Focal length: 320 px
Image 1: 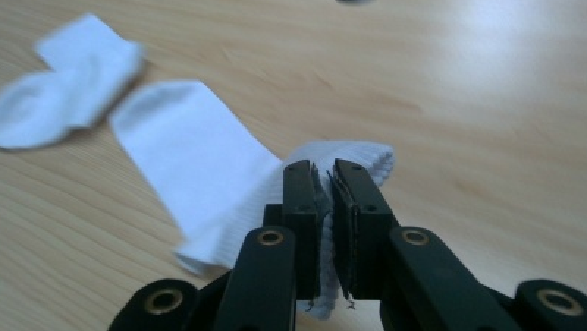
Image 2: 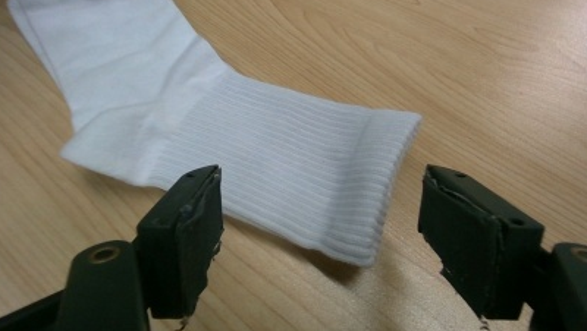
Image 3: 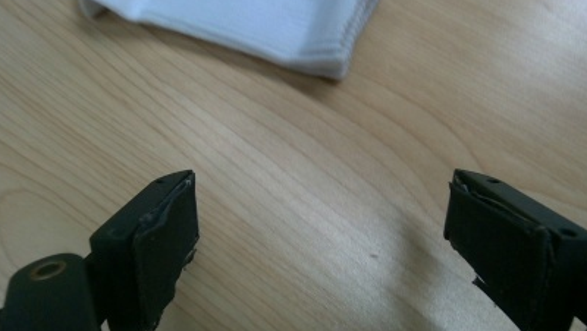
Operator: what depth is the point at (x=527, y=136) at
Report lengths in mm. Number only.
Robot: 133
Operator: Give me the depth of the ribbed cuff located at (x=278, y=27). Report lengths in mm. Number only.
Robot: 154
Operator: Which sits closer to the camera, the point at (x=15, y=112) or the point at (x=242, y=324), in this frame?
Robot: point at (x=242, y=324)
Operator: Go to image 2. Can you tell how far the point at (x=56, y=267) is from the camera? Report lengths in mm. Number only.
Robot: 137
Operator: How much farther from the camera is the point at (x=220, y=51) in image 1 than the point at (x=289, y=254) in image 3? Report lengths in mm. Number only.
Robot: 180
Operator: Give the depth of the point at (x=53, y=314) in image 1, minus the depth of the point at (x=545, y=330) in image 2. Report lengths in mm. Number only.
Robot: 136
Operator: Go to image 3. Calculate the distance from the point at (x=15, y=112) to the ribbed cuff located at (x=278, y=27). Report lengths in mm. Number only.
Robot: 126
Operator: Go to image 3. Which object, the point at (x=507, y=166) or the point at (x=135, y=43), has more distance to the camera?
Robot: point at (x=135, y=43)
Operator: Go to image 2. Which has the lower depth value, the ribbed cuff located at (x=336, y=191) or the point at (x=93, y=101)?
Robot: ribbed cuff located at (x=336, y=191)
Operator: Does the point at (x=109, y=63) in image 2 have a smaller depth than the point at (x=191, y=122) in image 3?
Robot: No
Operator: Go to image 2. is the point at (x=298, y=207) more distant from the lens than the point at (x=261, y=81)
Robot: No
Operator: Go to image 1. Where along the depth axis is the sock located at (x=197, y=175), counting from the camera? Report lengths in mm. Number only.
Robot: 233
